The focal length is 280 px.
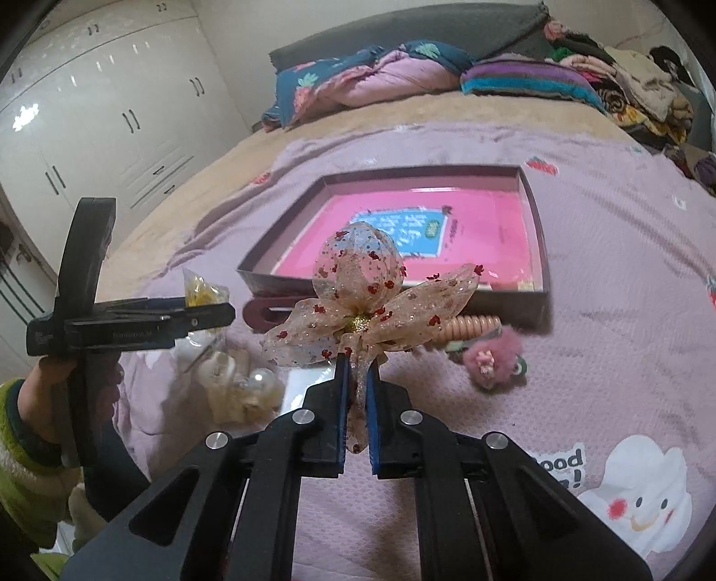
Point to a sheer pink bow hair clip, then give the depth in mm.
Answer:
(363, 291), 151 mm

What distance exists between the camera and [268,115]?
1330mm

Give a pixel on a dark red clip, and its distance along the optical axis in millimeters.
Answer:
(268, 311), 259 millimeters

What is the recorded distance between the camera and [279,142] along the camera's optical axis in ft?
3.37

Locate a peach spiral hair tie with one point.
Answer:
[476, 325]

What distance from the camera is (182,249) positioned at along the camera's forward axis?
1.517ft

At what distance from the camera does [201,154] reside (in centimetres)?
204.1

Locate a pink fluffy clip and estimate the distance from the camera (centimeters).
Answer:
(489, 359), 15.5 centimeters

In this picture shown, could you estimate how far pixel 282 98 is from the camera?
114.6 centimetres

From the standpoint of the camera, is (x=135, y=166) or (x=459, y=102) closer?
(x=459, y=102)

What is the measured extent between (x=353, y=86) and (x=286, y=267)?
1149mm

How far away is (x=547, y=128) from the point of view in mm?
472

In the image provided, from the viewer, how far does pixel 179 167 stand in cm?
187.7

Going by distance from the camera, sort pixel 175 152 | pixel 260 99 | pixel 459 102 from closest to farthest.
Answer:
1. pixel 459 102
2. pixel 175 152
3. pixel 260 99

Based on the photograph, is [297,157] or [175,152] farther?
[175,152]

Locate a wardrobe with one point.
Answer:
(109, 110)

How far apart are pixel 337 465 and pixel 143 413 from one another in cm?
33.1

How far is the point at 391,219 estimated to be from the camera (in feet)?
1.09

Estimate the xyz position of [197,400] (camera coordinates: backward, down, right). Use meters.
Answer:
(-0.228, 0.110, -0.160)

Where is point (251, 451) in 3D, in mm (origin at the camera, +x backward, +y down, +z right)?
(-65, 45, -30)

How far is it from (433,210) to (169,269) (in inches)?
19.51

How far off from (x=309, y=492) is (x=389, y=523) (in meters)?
0.06
